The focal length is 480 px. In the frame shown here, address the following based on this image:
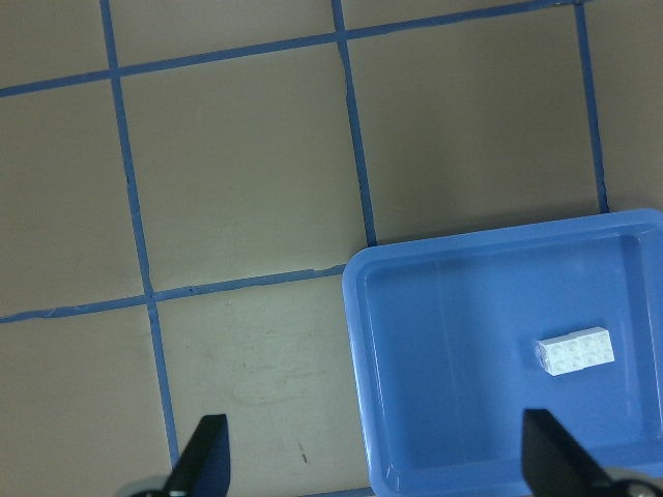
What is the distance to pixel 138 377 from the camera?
510 millimetres

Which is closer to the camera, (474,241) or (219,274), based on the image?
(474,241)

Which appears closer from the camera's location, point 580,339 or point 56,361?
point 580,339

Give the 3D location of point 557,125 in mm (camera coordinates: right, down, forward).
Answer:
(229, -128, 492)

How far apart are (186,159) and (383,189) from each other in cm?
20.8

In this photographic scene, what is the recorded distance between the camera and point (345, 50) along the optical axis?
495mm

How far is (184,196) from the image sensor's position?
1.652 feet

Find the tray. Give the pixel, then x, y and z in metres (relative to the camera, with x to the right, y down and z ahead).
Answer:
[455,351], at (0.125, 0.105, 0.498)

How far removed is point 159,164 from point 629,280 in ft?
1.645

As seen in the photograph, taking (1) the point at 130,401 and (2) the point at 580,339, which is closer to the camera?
(2) the point at 580,339

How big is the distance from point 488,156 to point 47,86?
46.7cm

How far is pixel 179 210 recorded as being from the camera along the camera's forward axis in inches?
19.86

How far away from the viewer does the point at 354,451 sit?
50.6cm

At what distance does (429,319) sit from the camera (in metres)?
0.498

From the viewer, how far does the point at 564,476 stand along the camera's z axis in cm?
11.8

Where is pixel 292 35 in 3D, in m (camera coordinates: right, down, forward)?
(-0.043, -0.222, 0.496)

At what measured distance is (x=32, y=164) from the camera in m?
0.507

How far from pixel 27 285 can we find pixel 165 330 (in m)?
0.156
